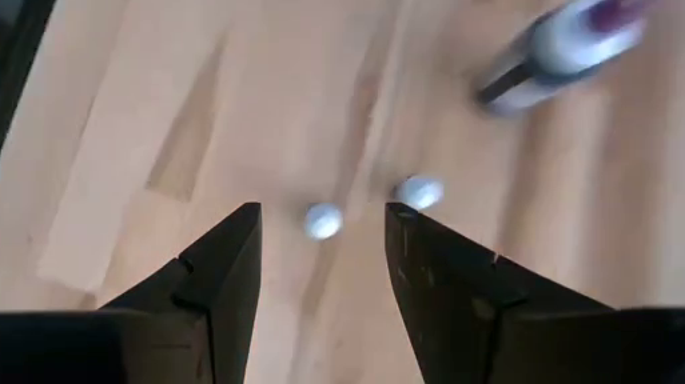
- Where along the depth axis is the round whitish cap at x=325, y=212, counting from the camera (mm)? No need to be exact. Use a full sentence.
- In camera coordinates, the round whitish cap at x=325, y=212 has a depth of 221 millimeters.
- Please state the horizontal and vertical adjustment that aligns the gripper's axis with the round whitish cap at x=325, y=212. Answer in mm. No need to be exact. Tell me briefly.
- Shift 10 millimeters to the right and 54 millimeters down.
